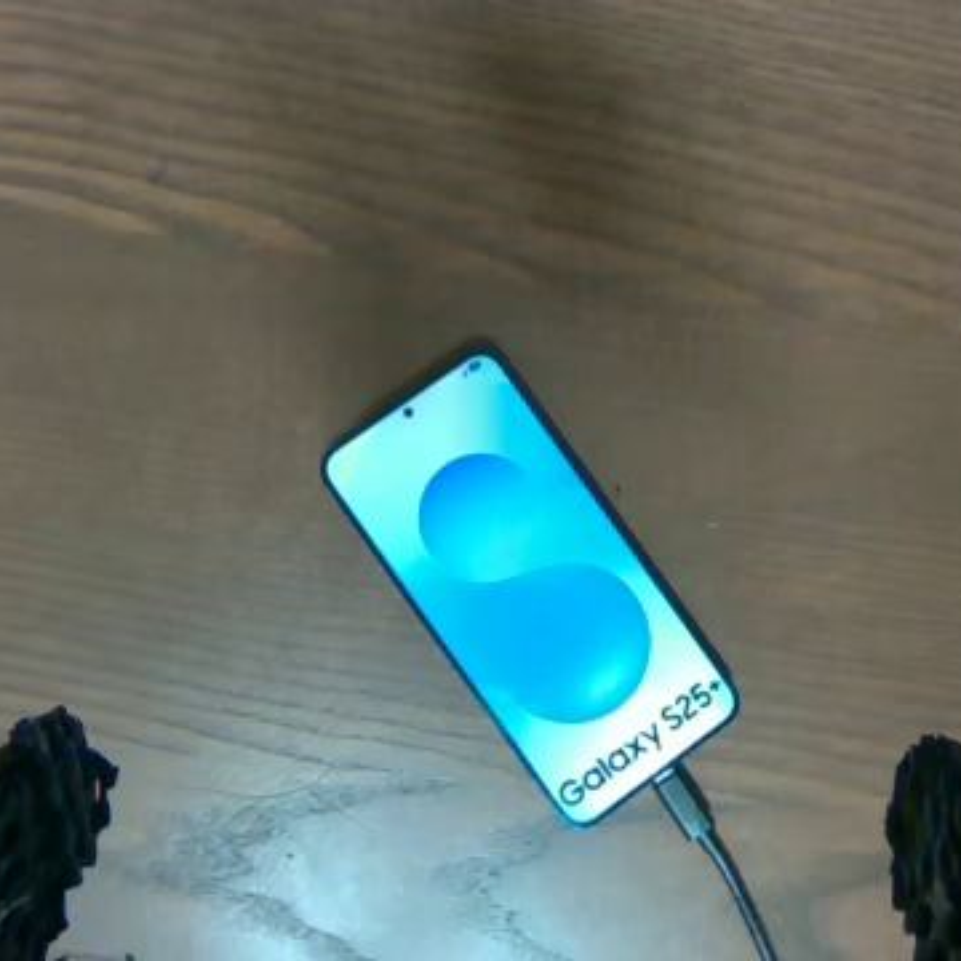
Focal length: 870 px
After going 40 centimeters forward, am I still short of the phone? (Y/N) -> N
